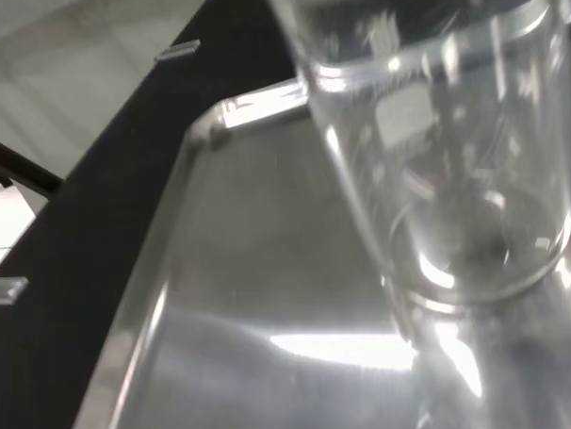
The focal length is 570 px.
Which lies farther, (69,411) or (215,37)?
(215,37)

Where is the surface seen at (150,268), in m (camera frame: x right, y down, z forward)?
(-0.073, 0.029, 0.314)

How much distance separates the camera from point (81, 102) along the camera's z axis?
1031mm

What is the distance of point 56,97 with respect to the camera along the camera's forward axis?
40.21 inches

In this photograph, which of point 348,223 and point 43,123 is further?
point 43,123

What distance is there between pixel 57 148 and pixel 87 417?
36.01 inches

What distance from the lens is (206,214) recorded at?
33.2 centimetres

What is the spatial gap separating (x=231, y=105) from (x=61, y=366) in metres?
0.210

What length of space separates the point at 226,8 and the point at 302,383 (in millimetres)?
463

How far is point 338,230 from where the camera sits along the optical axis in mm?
278

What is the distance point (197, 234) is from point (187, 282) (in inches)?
1.43

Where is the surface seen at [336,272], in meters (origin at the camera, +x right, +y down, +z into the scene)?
(0.023, 0.026, 0.258)

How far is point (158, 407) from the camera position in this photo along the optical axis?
0.240 metres

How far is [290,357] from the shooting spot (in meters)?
0.233

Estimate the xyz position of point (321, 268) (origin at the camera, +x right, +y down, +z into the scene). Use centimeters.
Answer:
(1.7, 2.5, 26.4)

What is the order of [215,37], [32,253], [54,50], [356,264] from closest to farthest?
[356,264], [32,253], [215,37], [54,50]

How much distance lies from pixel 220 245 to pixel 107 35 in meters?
0.772

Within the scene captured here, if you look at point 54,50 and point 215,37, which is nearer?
point 215,37

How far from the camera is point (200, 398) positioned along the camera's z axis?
0.236 m

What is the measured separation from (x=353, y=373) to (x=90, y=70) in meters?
0.915

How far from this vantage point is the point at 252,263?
0.285 meters

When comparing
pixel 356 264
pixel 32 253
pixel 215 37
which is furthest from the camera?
pixel 215 37

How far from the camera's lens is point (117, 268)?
0.327 m
